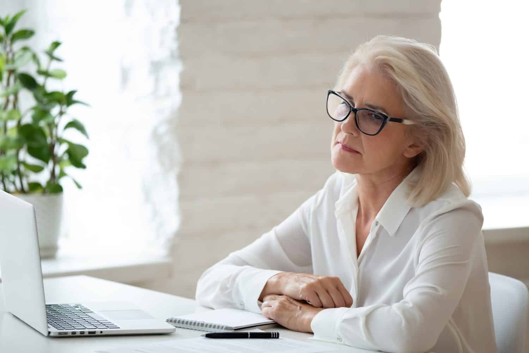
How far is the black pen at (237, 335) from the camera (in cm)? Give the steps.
Edge pixels: (203, 335), (279, 335)
Physical size parallel to the image plane ≈ 13.8 cm
Size in the image = 279 - 203 = 76 px
Focal length ≈ 1500 px
Depth = focal length · physical size / size in the image = 1500 · 13.8 / 76 = 272.4 cm
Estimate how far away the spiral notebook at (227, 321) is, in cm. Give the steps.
Edge pixels: (168, 323), (267, 318)
Physical size parallel to the image plane ≈ 19.0 cm
Size in the image = √((267 - 168)² + (323 - 318)²) = 99 px
Depth = focal length · physical size / size in the image = 1500 · 19.0 / 99 = 287.9 cm
